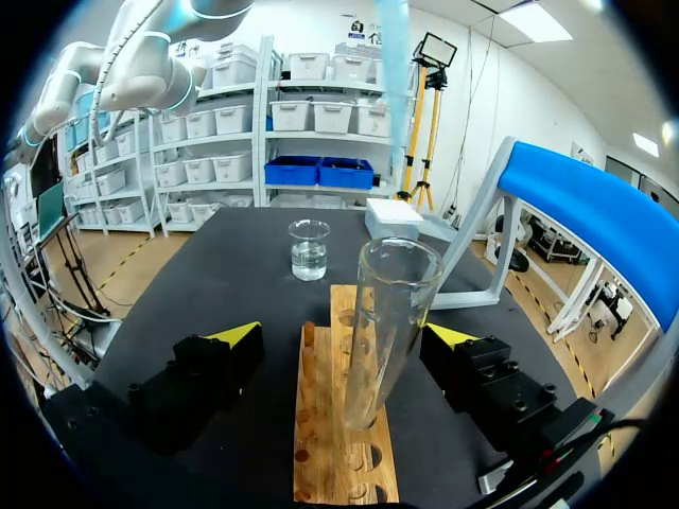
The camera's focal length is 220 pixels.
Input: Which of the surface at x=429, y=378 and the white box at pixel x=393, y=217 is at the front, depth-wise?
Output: The surface at x=429, y=378 is closest.
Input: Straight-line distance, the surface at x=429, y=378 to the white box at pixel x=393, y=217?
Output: Just about 326 mm.
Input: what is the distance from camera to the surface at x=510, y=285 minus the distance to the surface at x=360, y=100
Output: By about 299 mm.
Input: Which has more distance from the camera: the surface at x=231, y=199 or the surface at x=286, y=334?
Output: the surface at x=231, y=199
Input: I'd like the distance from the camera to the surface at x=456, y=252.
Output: I'd estimate 271 mm.
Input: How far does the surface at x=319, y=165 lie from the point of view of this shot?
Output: The depth is 1692 mm.
